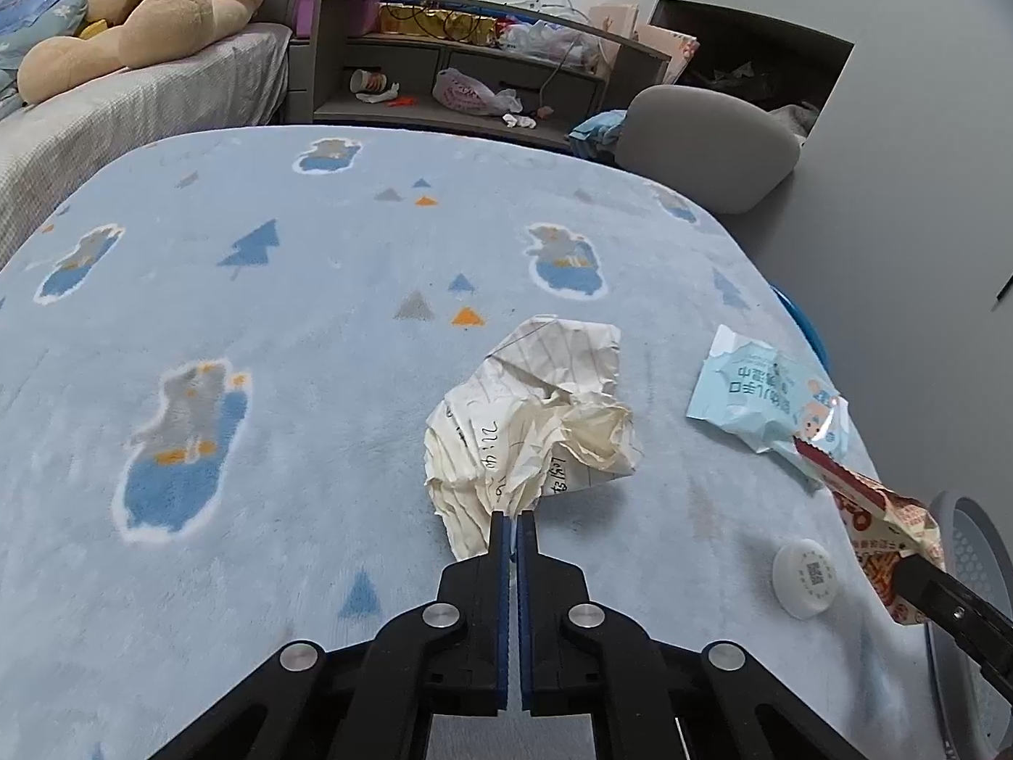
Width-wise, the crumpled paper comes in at 74mm.
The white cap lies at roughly 163mm from the camera.
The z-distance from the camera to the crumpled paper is 142mm.
